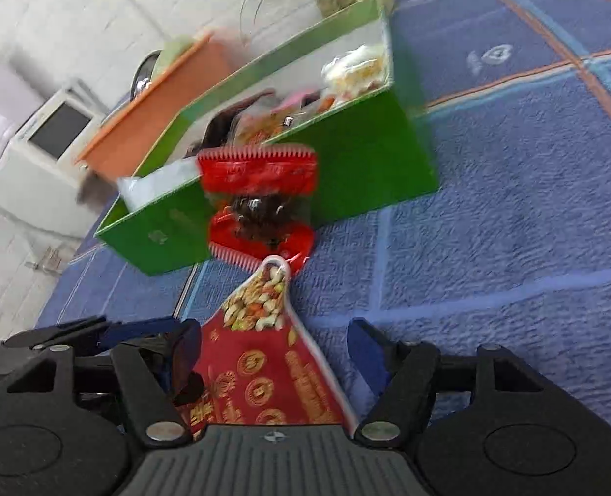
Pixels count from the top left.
Operator: the depth at the spot at pixel (200,121)?
Robot: 42.0 cm.
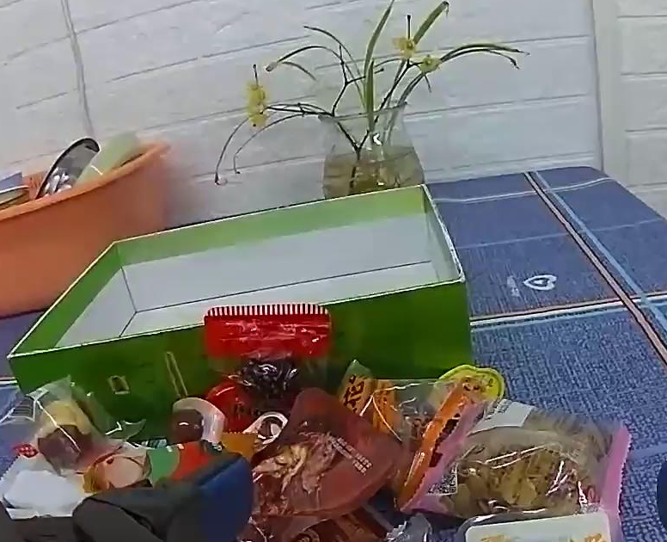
Operator: the depth at the spot at pixel (490,309)?
Robot: 44.7 cm.
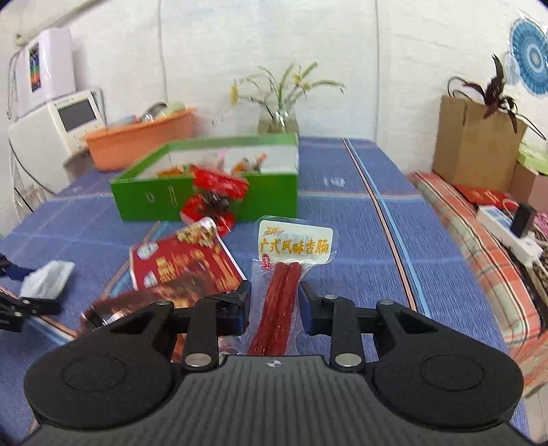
Operator: the depth at the spot at pixel (320,90)?
Robot: 66.2 cm.
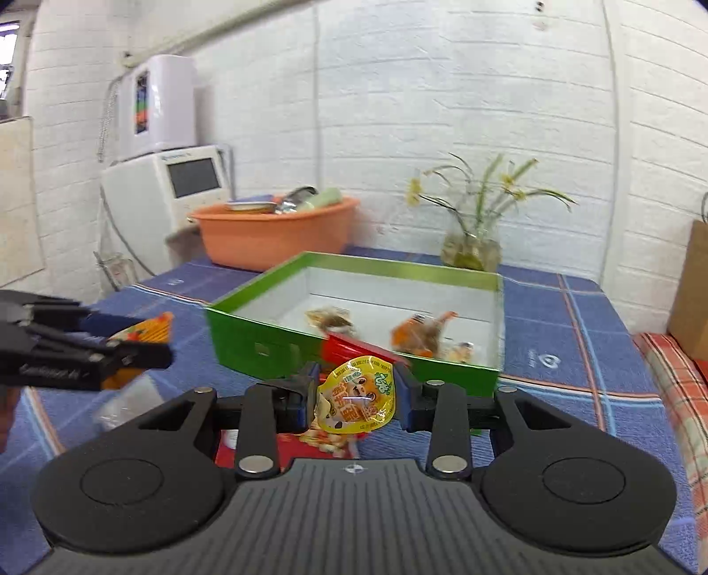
Operator: the depth at the spot at pixel (429,92)?
Robot: 58.1 cm.
